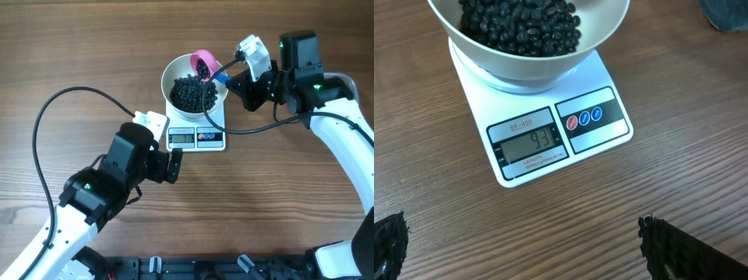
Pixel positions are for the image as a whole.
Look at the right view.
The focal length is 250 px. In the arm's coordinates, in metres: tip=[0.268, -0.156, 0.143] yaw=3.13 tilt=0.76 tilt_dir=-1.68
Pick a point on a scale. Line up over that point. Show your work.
Scale: pixel (600, 77)
Going straight down, the gripper lands at: (513, 223)
Gap right in the picture ≈ 0.086 m
Gap up in the picture ≈ 0.150 m
Picture right, in the arm's axes = (cos(yaw), sin(yaw)) = (cos(3.13), sin(3.13)) = (-1.000, 0.012)
Picture up, in the arm's axes = (-sin(yaw), cos(yaw)) = (-0.012, -1.000)
Move = gap right × picture right + gap up × picture up = 0.086 × (-1.000, 0.012) + 0.150 × (-0.012, -1.000) = (-0.088, -0.149) m
New position = tip + move = (0.268, -0.156) + (-0.088, -0.149) = (0.180, -0.305) m
Distance to move = √((-0.088)² + (-0.149)²) = 0.173 m
Already lined up (within 0.02 m)? 0.173 ≥ 0.02, so no
